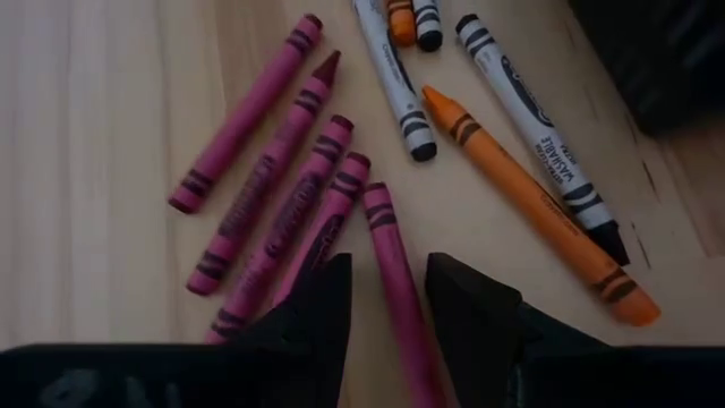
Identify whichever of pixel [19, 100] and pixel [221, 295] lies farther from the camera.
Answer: Pixel [19, 100]
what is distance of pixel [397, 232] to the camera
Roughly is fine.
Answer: 11 centimeters
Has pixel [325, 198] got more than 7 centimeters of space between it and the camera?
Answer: Yep
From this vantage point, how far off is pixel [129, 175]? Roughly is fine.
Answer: 13 centimeters
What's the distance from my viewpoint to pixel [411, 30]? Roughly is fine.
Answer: 12 centimeters
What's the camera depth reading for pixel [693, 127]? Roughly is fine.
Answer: 11 centimeters
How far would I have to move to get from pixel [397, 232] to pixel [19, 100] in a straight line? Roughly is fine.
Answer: 15 centimeters
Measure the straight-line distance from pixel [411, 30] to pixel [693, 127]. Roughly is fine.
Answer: 9 centimeters
